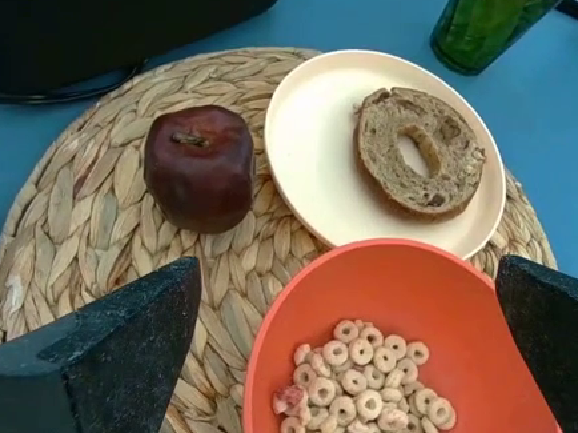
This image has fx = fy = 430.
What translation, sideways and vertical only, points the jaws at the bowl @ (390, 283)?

Right by 0.029 m, down by 0.067 m

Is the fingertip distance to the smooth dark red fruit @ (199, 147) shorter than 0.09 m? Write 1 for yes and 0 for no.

0

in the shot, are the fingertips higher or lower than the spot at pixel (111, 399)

Higher

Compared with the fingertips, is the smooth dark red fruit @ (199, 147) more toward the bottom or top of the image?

Top

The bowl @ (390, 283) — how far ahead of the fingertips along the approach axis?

About 0.111 m

